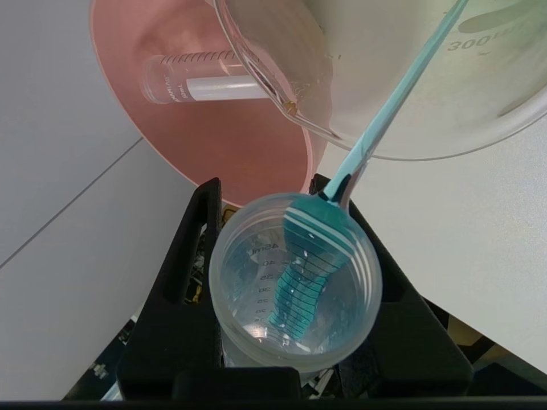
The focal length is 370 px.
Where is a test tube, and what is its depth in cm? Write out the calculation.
Pixel: (199, 76)
Opposite edges: (202, 52), (205, 100)
Span in the image = √((205 − 202)² + (100 − 52)²) = 48 px
Actual span ≈ 2.8 cm
Depth = focal length × actual span ÷ span in the image = 370 × 2.8 ÷ 48 = 21.6 cm
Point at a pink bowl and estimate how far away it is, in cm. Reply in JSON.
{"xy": [230, 140], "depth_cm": 27.2}
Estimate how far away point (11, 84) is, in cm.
25.5
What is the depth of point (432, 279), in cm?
32.2
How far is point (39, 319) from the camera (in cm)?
44.0
